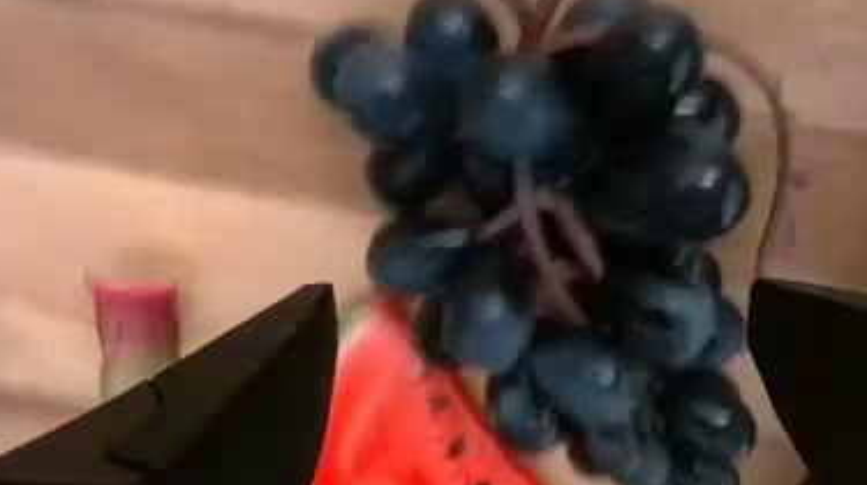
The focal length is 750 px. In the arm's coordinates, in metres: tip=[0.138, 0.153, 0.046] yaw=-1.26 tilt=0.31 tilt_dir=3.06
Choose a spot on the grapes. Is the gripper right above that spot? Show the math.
Grapes: at (567, 206)
Where the gripper would land: (556, 175)
Offset right in the image ~ 0.003 m
Offset up in the image ~ -0.007 m
Image right, in the arm's axes = (cos(yaw), sin(yaw)) = (cos(-1.26), sin(-1.26)) = (0.306, -0.952)
Image up, in the arm's axes = (-sin(yaw), cos(yaw)) = (0.952, 0.306)
Move = offset right * image right + offset up * image up = 0.003 * (0.306, -0.952) + (-0.007) * (0.952, 0.306) = (-0.006, -0.005) m
Goal = tip + move = (0.138, 0.153) + (-0.006, -0.005) = (0.132, 0.148) m
Length of the move = sqrt((-0.006)**2 + (-0.005)**2) = 0.008 m
Lined up (within 0.02 m)? 0.008 < 0.02, so yes
